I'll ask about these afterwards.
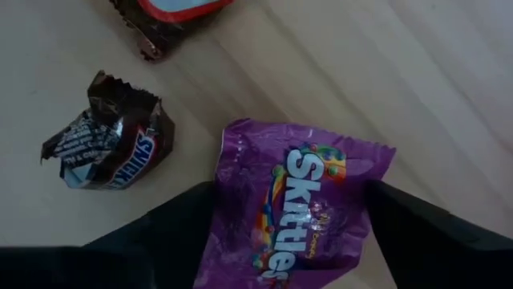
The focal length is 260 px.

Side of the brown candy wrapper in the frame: left.
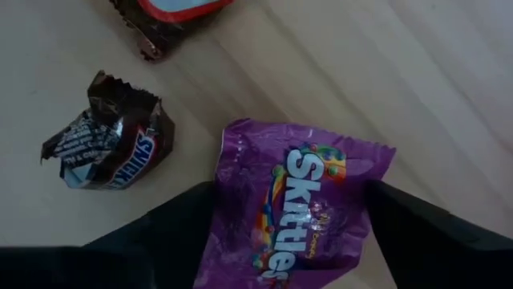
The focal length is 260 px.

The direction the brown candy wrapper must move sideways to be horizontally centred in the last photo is right.
